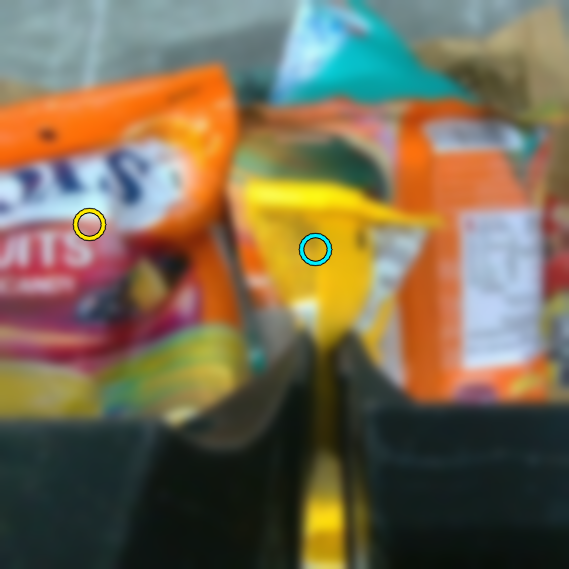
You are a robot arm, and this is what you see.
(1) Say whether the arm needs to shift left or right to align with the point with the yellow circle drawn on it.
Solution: left
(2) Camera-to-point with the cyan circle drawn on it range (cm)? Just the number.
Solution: 14.2
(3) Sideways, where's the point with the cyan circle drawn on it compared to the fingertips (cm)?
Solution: 0.7 left
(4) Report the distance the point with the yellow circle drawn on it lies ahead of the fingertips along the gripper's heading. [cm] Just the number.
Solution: 2.1
